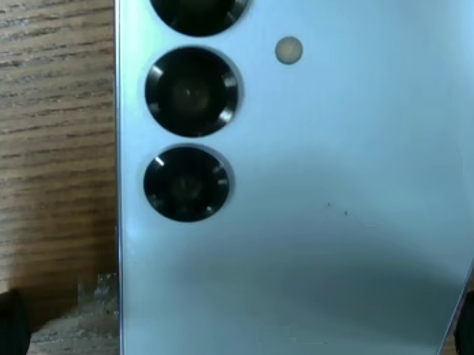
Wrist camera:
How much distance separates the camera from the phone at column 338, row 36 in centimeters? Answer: 6.9 centimeters
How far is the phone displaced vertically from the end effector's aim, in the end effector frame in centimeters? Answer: 5.9 centimeters up
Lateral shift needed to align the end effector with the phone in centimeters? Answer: 1.5 centimeters right
